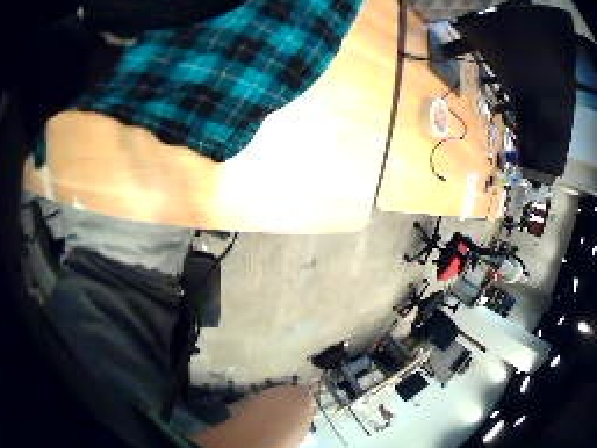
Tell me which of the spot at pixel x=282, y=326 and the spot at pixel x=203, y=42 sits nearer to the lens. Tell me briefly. Pretty sure it's the spot at pixel x=203, y=42.
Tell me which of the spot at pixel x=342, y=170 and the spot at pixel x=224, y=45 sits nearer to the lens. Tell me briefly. Pretty sure it's the spot at pixel x=224, y=45.
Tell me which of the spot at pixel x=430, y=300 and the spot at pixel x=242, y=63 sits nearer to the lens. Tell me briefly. Pretty sure it's the spot at pixel x=242, y=63.
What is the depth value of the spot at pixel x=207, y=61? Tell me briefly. It's 0.144 m away.
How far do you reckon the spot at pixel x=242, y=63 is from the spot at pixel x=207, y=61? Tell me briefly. Looks like 0.045 m.
